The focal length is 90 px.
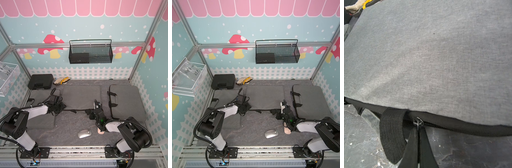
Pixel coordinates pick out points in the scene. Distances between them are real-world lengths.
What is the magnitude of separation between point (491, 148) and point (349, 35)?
380 millimetres

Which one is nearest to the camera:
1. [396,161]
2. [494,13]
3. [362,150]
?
[396,161]

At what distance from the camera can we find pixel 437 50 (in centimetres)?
12.5

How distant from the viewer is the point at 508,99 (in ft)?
0.30

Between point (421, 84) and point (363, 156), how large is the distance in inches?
5.94

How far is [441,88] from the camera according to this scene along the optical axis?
4.15 inches

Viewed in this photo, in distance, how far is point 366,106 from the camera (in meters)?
0.14

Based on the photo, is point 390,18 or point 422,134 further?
point 390,18

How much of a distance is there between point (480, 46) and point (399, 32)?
0.445 feet

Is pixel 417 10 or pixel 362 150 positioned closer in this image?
pixel 362 150

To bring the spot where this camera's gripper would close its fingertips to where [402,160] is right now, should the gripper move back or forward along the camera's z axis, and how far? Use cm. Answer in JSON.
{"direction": "back", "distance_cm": 3.7}

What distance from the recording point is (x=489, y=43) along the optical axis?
11.3cm

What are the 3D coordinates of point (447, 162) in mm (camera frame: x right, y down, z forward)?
(22, 86, 115)

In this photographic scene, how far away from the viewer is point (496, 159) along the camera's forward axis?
0.11 m

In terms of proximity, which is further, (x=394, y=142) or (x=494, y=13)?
(x=494, y=13)

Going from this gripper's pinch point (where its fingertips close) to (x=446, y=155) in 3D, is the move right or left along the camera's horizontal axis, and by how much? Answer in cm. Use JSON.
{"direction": "right", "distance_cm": 3.0}

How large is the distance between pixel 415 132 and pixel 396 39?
0.485 ft

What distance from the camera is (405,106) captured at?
0.358 feet

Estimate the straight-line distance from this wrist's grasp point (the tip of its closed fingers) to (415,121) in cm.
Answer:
1.4

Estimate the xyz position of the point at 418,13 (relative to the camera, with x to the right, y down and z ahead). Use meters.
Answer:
(-0.018, -0.122, 0.173)

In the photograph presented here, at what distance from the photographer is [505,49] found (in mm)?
106

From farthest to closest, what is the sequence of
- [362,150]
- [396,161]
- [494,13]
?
[362,150]
[494,13]
[396,161]

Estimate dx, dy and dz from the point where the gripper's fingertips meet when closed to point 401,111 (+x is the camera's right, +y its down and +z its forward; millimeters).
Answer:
(-21, -20, 6)

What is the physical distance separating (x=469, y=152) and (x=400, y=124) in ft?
0.28

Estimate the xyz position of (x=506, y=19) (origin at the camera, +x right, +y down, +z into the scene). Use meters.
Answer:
(0.093, -0.072, 0.120)

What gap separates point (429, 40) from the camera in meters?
0.14

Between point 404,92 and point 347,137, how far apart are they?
0.534 ft
